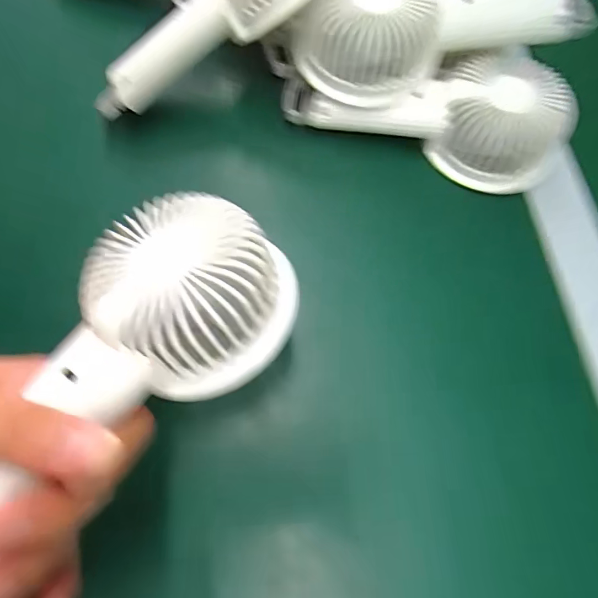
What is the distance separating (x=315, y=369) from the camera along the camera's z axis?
0.52m

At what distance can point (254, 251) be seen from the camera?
19.2 centimetres

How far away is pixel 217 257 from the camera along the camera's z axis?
183mm

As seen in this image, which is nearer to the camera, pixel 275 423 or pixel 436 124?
pixel 436 124

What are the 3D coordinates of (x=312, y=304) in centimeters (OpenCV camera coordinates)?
(1.5, 0.7, 49.0)

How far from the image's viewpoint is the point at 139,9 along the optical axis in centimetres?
34.8

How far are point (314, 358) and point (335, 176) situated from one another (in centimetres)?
23.7

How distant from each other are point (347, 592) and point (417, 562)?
87 millimetres

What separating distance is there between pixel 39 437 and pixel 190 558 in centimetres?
18.6

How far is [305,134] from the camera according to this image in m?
0.31

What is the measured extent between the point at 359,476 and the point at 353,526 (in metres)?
0.06

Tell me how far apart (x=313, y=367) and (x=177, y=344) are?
366 mm

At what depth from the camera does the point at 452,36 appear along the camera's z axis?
0.27 m

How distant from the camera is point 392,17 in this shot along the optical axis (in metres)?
0.25

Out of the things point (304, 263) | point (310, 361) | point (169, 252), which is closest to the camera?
point (169, 252)

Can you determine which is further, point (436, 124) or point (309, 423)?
point (309, 423)

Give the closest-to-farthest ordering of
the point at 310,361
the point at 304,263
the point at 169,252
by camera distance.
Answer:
1. the point at 169,252
2. the point at 304,263
3. the point at 310,361

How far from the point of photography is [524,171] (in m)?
0.29

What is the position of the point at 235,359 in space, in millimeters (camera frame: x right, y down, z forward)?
(-26, 25, 180)

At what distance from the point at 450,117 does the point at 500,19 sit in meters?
0.07

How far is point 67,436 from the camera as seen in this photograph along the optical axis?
143mm

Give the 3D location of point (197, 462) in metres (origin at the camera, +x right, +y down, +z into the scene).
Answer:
(-0.067, 0.107, 0.286)
